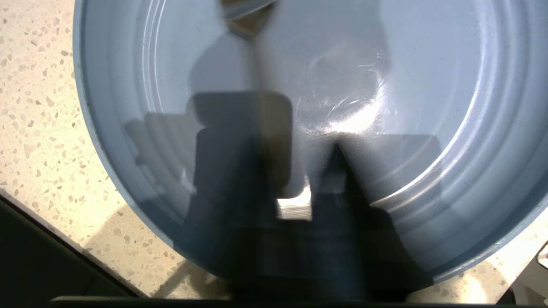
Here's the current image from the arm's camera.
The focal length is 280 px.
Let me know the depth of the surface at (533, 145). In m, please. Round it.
Approximately 0.10 m.

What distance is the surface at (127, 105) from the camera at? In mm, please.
I'd estimate 120 mm.

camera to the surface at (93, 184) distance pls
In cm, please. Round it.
About 14 cm.

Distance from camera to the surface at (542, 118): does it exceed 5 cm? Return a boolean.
true

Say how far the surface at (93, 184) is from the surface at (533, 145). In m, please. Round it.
Around 0.19 m, point to point.

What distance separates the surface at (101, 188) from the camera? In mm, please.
140 mm.

